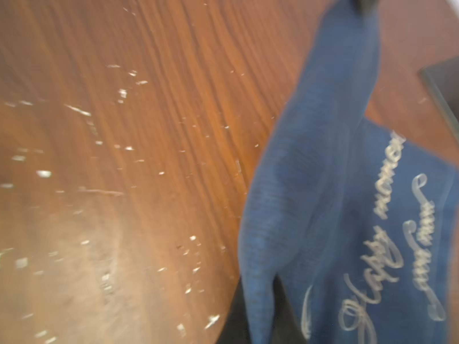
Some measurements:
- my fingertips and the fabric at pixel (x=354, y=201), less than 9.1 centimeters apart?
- no
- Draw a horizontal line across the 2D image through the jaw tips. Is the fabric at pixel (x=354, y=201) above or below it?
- above
